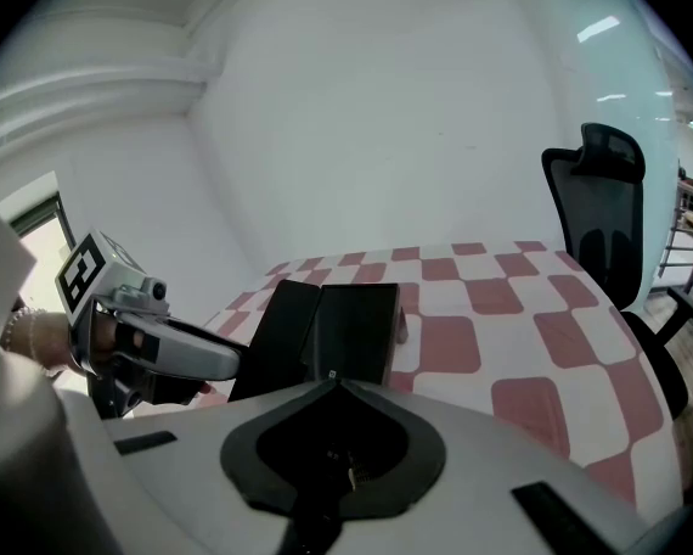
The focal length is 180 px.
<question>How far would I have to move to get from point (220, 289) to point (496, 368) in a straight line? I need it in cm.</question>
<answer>155.1 centimetres</answer>
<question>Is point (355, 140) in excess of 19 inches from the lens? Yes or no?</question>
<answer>yes</answer>
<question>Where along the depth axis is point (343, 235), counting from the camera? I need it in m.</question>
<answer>1.099 metres</answer>
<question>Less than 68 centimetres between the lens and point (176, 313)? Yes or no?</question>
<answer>no</answer>
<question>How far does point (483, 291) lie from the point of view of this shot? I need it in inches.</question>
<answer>9.5 inches</answer>
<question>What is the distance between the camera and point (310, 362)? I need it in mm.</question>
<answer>128 millimetres</answer>
